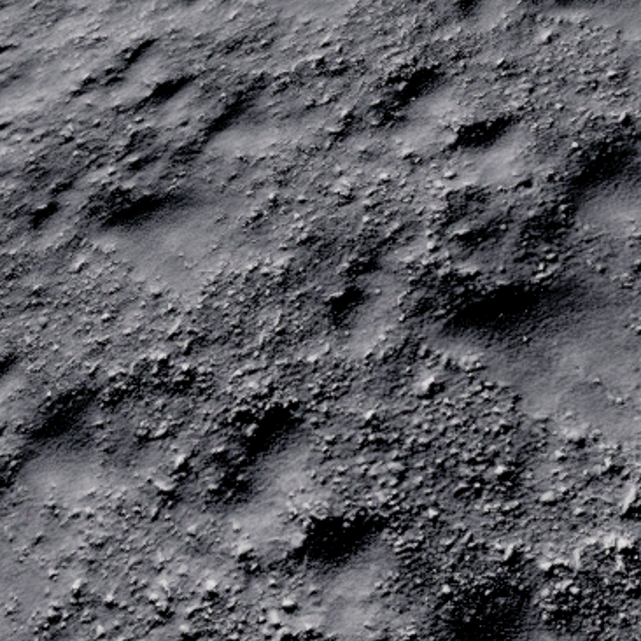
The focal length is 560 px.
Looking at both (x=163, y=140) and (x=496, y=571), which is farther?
(x=163, y=140)

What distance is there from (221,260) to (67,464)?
250cm

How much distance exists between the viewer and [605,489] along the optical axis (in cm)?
443

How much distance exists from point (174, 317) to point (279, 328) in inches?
45.6

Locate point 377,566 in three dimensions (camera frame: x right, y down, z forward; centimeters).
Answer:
(41, 186, 457)

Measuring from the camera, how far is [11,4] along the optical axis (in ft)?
29.6

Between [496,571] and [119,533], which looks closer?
[496,571]

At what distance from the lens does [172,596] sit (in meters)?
4.78

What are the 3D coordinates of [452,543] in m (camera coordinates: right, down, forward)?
(0.98, 1.66, 4.51)

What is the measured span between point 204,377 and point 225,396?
0.30 metres

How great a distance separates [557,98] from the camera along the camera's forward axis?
18.7 ft

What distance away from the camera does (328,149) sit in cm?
613

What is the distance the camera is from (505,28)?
621 centimetres

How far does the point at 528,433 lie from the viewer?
467 centimetres

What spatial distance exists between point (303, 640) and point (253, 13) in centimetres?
729

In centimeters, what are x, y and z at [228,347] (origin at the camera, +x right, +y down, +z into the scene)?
(-92, 24, 549)

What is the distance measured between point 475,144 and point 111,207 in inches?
167

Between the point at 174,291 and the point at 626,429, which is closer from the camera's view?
the point at 626,429

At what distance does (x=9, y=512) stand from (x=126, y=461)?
48.8 inches

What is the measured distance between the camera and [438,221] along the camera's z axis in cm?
549

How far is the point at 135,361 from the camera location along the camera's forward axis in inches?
223

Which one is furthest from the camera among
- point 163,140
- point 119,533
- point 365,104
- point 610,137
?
point 163,140

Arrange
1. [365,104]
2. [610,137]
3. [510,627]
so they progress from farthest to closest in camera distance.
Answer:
[365,104], [610,137], [510,627]
